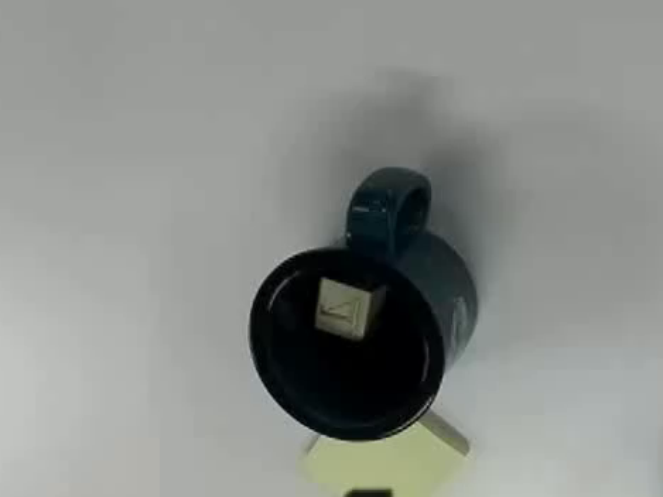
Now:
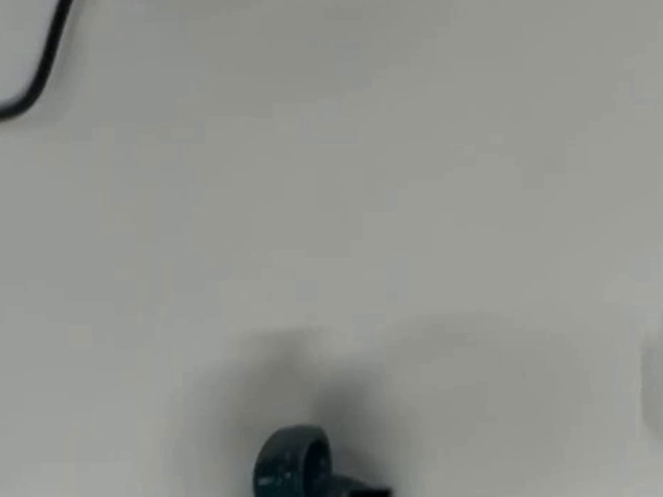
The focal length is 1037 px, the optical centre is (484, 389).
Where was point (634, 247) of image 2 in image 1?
out of view
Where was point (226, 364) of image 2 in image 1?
[356, 90]
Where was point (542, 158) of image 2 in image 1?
out of view
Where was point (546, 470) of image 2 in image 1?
[630, 291]
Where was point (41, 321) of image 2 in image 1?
out of view
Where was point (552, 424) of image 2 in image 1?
[651, 246]
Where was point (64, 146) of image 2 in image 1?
out of view
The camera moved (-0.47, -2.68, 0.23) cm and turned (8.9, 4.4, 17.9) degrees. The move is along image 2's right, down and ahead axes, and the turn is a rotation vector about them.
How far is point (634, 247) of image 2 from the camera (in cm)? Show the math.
Same point in image 1: out of view, so can't triangulate
Estimated depth: about 54.4 cm
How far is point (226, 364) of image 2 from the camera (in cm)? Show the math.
Same point in image 1: (356, 90)
Lens distortion: small
Corrected for the turn = (356, 90) rotated by (-8.9, -4.4, -17.9) degrees = (220, 317)
Parallax in y = 317 - 364 = -47 px
Pixels from centre = 317 - 389 = -72 px
Depth = (focal length * move down - pixels from centre * move ahead) / parallax = (1037 * (-2.68) - (-72) * 0.23) / (-47) = (-2779.16 - (-16.56)) / (-47) = -2762.6 / (-47) = 58.8 cm
